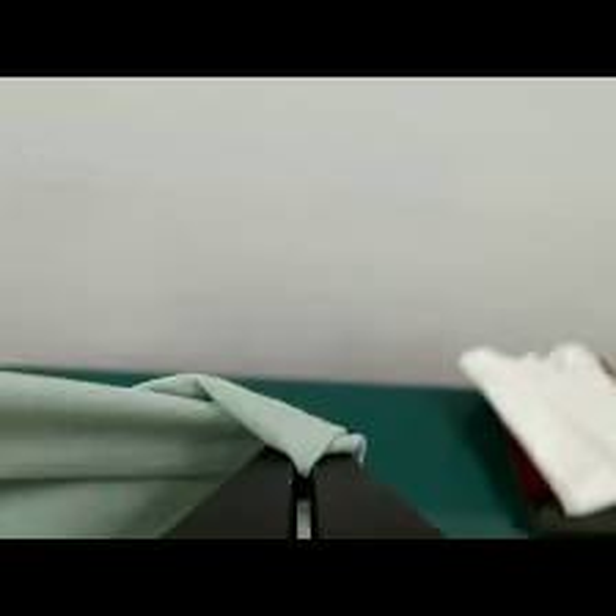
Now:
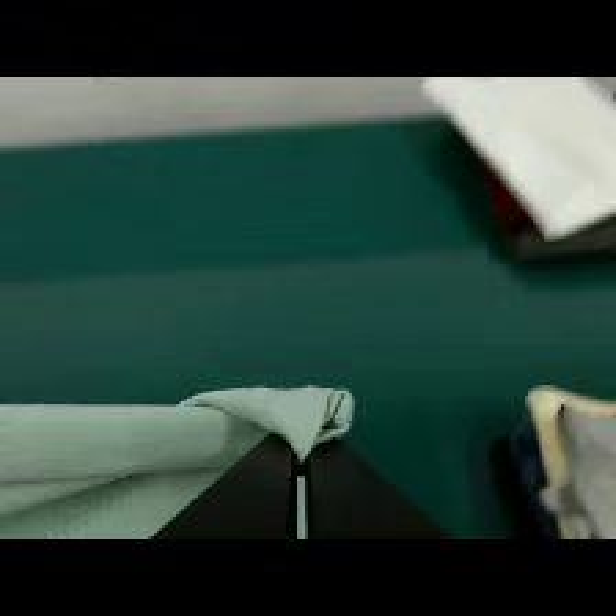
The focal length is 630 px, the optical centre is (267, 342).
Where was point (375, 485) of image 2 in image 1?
on the gripper
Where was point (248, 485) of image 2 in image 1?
on the gripper
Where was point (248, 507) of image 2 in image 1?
on the gripper
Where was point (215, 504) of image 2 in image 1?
on the gripper
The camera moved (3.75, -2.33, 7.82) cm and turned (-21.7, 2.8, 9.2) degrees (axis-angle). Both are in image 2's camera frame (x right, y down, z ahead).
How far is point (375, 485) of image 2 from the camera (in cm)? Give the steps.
Match in image 1: it moves with the camera, so can't triangulate
Depth by eye ~ 12.7 cm
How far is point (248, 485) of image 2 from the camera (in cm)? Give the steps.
Match in image 1: it moves with the camera, so can't triangulate
Depth by eye ~ 12.4 cm
